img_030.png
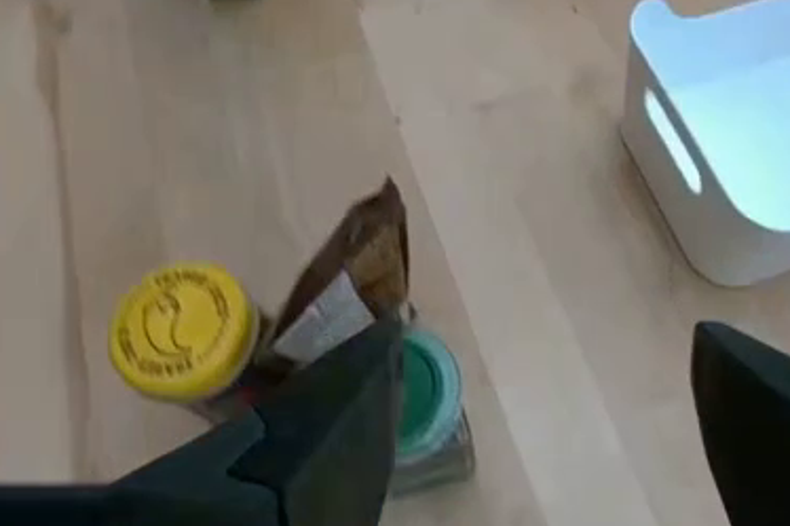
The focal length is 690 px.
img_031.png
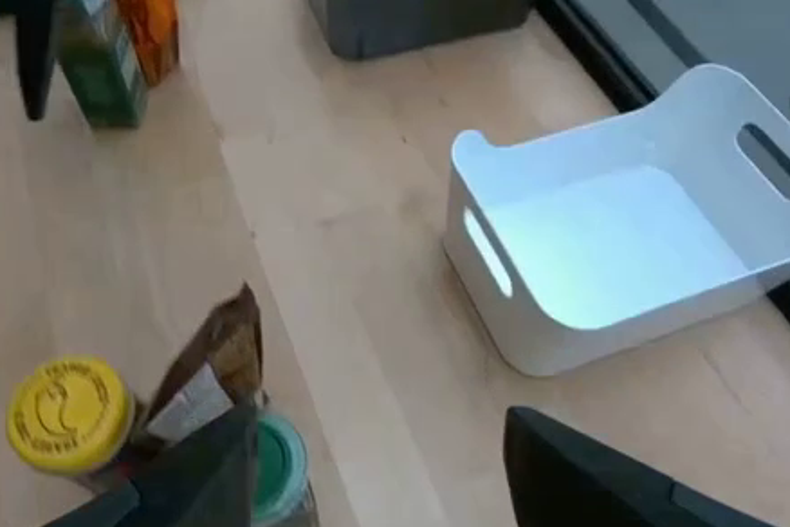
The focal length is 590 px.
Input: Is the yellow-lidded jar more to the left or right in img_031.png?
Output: left
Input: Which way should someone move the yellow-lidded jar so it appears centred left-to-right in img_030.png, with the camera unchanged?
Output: right
